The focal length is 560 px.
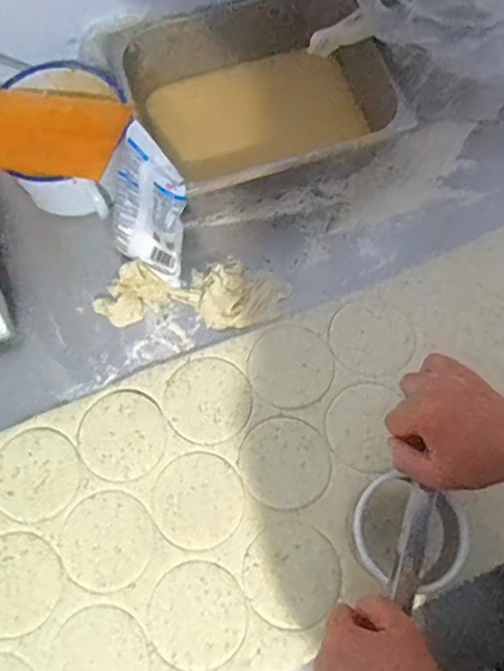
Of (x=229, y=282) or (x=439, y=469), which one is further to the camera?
(x=229, y=282)

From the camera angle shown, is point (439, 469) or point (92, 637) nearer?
point (439, 469)

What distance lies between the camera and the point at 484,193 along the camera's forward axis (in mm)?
740

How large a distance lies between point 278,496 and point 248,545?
59mm

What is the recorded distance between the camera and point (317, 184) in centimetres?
74.6

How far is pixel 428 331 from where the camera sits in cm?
66.2

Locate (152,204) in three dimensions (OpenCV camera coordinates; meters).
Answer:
(-0.114, -0.151, 0.641)

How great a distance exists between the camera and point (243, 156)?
2.513 feet

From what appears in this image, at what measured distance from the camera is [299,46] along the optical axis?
0.814m

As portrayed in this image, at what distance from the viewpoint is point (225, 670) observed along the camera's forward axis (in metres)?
0.554

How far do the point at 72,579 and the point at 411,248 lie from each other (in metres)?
0.551

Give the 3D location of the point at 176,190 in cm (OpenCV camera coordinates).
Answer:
(-8.3, -15.8, 60.8)

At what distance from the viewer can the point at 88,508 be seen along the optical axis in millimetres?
609

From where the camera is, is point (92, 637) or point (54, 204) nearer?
point (92, 637)

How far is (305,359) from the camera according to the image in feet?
2.158

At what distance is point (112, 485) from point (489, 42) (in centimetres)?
64.4

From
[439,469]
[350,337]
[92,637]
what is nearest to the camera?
[439,469]

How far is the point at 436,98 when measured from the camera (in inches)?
28.16

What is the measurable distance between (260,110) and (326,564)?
2.218 feet

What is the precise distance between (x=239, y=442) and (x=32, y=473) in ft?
0.754

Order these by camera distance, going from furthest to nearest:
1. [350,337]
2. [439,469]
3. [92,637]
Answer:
[350,337]
[92,637]
[439,469]

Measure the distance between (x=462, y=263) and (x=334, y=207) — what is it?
17.7 cm

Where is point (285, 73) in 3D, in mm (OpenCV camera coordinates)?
(51, -401, 850)
